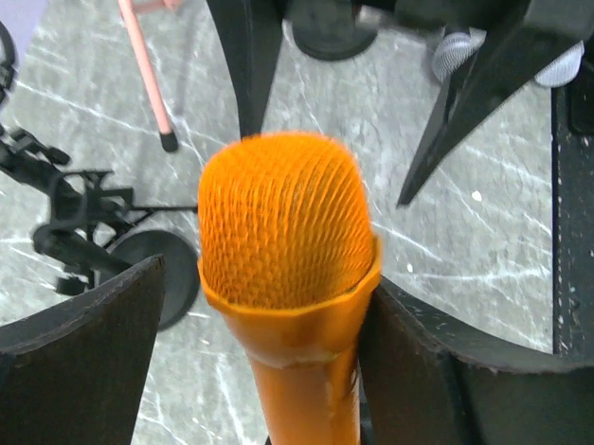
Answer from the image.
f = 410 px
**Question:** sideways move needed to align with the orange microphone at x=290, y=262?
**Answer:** Right: 1.0 cm

